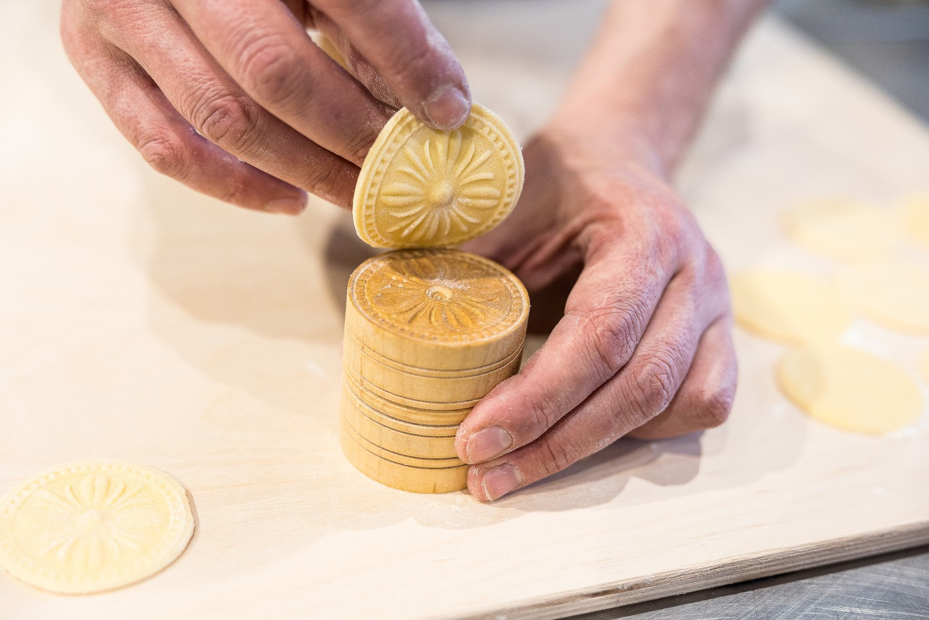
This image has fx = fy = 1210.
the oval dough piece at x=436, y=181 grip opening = 5.7 cm
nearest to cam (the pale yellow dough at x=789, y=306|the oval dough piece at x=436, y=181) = the oval dough piece
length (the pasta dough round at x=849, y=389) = 5.7 cm
